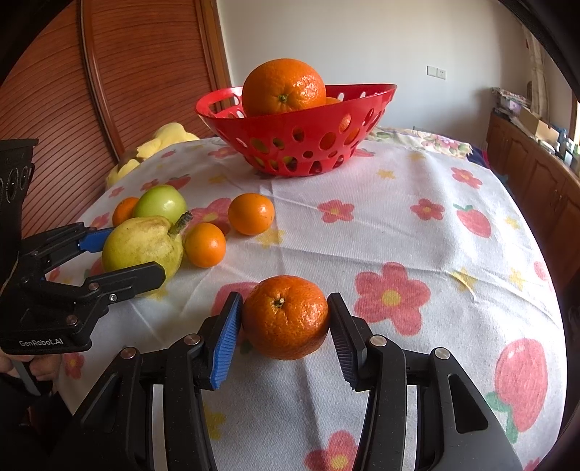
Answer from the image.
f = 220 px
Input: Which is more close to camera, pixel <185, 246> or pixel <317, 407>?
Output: pixel <317, 407>
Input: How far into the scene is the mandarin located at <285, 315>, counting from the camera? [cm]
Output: 9.4 cm
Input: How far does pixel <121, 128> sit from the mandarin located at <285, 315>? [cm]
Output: 95.7 cm
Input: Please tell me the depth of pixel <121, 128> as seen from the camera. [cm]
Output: 62.2 cm
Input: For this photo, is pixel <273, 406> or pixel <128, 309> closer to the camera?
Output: pixel <273, 406>
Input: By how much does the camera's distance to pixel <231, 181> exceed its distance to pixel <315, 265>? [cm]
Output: 10.6 cm
